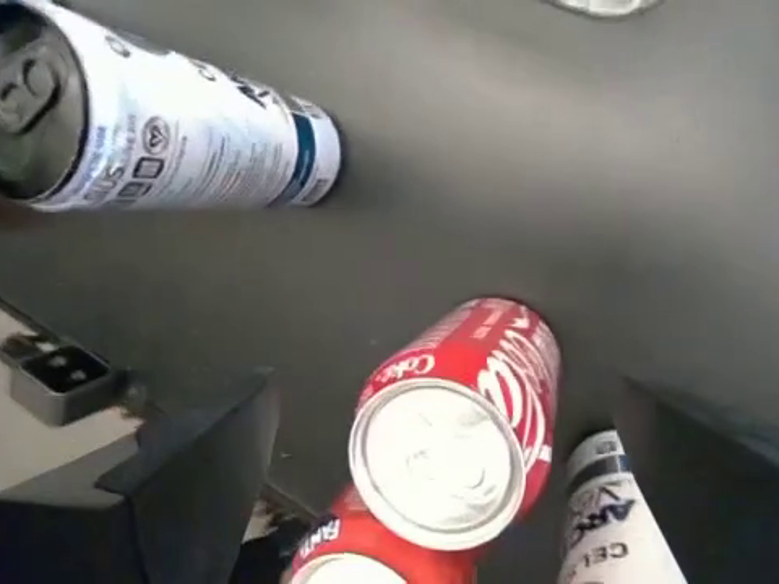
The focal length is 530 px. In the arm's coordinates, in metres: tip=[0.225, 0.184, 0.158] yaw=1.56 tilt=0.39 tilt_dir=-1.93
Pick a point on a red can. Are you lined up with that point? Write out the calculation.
Red can: pixel (461, 429)
Where the gripper would land: (539, 263)
Error right in the picture ~ -0.004 m
Error up in the picture ~ -0.026 m
Picture right, in the arm's axes = (cos(yaw), sin(yaw)) = (cos(1.56), sin(1.56)) = (0.011, 1.000)
Picture up, in the arm's axes = (-sin(yaw), cos(yaw)) = (-1.000, 0.011)
Move = error right * picture right + error up * picture up = -0.004 * (0.011, 1.000) + (-0.026) * (-1.000, 0.011) = (0.026, -0.004) m
Target = tip + move = (0.225, 0.184) + (0.026, -0.004) = (0.251, 0.180) m
Length of the move = sqrt(0.026**2 + (-0.004)**2) = 0.026 m
Lined up (within 0.02 m)? 0.026 >= 0.02, so no
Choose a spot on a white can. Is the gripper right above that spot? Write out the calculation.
White can: pixel (607, 519)
Where the gripper would land: (539, 263)
Error right in the picture ~ 0.039 m
Error up in the picture ~ -0.084 m
Picture right, in the arm's axes = (cos(yaw), sin(yaw)) = (cos(1.56), sin(1.56)) = (0.011, 1.000)
Picture up, in the arm's axes = (-sin(yaw), cos(yaw)) = (-1.000, 0.011)
Move = error right * picture right + error up * picture up = 0.039 * (0.011, 1.000) + (-0.084) * (-1.000, 0.011) = (0.084, 0.038) m
Target = tip + move = (0.225, 0.184) + (0.084, 0.038) = (0.309, 0.222) m
Length of the move = sqrt(0.084**2 + 0.038**2) = 0.092 m
Lined up (within 0.02 m)? 0.092 >= 0.02, so no
